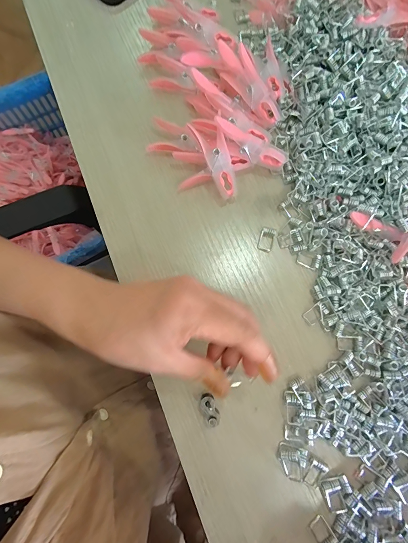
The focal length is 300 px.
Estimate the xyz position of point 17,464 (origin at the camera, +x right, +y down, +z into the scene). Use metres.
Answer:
(-0.103, 0.107, 0.167)

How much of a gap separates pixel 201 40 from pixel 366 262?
295 millimetres

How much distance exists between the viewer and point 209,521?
0.770ft

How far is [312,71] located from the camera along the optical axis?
1.041ft

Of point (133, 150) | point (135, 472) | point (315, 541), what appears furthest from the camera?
point (133, 150)

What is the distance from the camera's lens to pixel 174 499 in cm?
36.1

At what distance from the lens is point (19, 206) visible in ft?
1.338

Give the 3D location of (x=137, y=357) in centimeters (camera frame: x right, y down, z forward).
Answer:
(-4.3, 5.5, 19.2)

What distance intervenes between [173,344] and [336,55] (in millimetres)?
342

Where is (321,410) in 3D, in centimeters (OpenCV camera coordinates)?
(10.0, 11.9, 25.5)

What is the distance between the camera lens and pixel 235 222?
29.7cm

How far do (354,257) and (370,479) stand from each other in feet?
0.609

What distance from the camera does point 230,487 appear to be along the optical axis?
243 mm

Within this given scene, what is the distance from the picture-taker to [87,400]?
0.936 feet

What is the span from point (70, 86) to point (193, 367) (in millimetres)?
323

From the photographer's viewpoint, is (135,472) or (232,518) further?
(135,472)

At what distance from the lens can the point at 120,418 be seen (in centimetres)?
30.0

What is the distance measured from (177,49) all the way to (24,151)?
1.854 feet

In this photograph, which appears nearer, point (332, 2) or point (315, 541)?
point (315, 541)

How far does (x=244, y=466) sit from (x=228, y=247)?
0.619 feet

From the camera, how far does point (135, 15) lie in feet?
1.172

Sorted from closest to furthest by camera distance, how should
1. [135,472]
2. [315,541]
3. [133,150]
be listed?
[315,541]
[135,472]
[133,150]

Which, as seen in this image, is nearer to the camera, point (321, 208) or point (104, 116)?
point (321, 208)
